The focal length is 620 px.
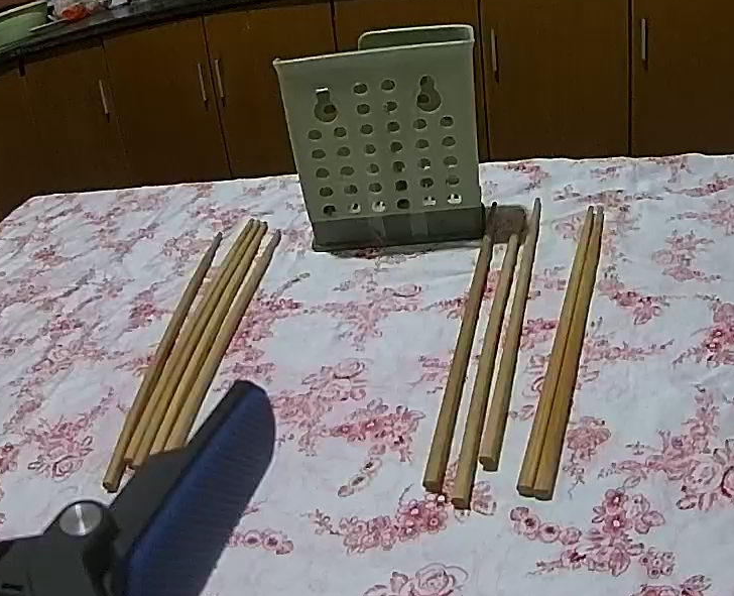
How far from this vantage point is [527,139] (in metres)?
1.553

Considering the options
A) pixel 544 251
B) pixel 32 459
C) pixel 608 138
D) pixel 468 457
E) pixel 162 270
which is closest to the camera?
pixel 468 457

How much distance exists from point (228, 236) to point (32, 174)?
1772 millimetres

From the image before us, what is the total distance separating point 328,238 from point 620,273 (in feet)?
0.698

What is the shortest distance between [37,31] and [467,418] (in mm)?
2337

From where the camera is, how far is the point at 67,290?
47.4 centimetres

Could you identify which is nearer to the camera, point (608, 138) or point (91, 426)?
point (91, 426)

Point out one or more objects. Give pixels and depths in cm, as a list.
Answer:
- pale green perforated utensil holder [383,140]: 41.0 cm

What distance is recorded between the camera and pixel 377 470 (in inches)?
10.91

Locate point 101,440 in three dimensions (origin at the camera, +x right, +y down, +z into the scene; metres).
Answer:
(-0.153, 0.081, 0.322)

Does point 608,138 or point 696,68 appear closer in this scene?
point 696,68

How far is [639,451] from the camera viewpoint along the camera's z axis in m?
0.251

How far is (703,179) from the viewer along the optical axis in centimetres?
46.7

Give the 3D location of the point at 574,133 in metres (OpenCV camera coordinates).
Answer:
(0.535, -0.430, 1.516)

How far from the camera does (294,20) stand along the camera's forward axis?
4.961ft

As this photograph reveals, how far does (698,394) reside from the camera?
10.56 inches

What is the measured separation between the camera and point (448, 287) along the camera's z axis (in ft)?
1.292

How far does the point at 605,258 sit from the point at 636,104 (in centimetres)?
125.9
